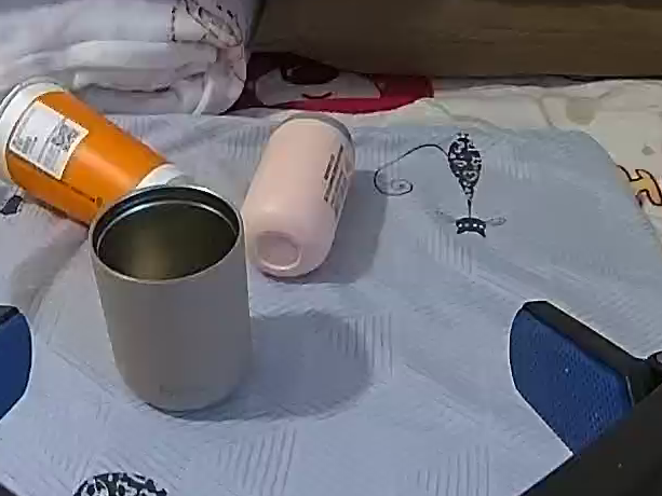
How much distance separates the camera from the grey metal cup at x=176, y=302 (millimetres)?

Depth: 362 mm.

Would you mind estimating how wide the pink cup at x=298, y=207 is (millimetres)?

That'd be about 59 mm.

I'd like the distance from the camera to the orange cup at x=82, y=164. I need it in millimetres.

The camera is 508 mm from the orange cup at x=82, y=164.

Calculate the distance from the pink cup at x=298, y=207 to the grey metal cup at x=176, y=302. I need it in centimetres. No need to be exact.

About 14 cm.

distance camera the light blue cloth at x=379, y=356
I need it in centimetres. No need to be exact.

Looks like 44 cm.

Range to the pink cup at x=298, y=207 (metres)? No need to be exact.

Somewhere near 0.48 m.

